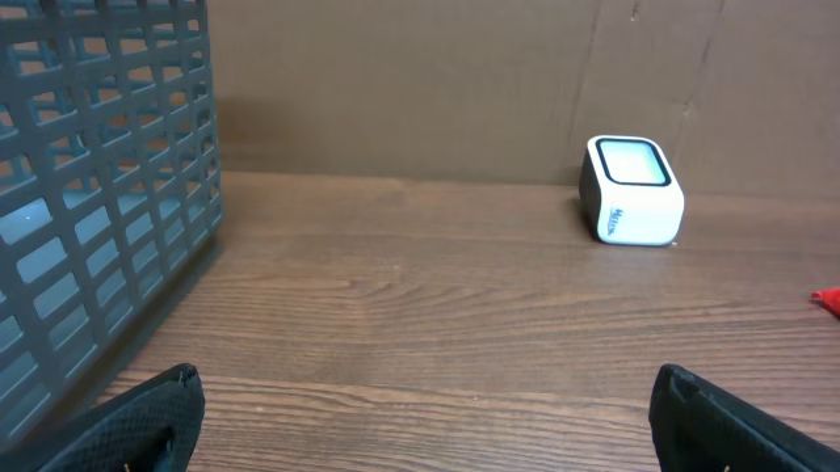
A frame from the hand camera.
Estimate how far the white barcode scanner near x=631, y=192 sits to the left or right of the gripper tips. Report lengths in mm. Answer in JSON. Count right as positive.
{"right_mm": 223}
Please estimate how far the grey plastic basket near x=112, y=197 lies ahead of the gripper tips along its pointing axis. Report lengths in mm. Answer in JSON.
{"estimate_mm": 167}
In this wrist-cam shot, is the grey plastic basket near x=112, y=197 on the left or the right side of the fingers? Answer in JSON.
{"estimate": "left"}
